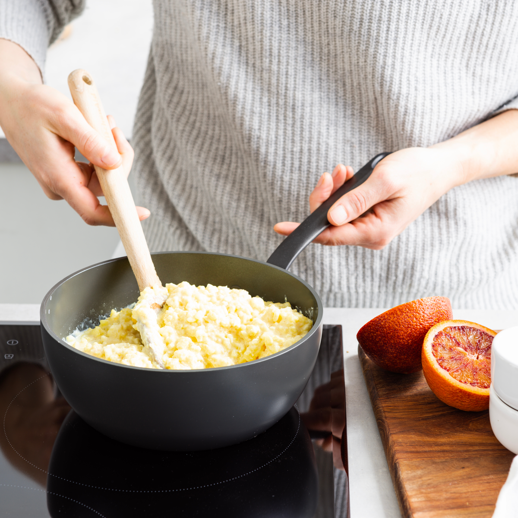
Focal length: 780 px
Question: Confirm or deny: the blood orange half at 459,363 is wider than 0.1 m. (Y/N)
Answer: N

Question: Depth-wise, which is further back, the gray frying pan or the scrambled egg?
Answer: scrambled egg

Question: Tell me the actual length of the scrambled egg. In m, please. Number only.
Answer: 0.185

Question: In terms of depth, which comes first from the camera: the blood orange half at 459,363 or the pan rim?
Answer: pan rim

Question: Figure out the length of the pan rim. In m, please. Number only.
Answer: 0.197

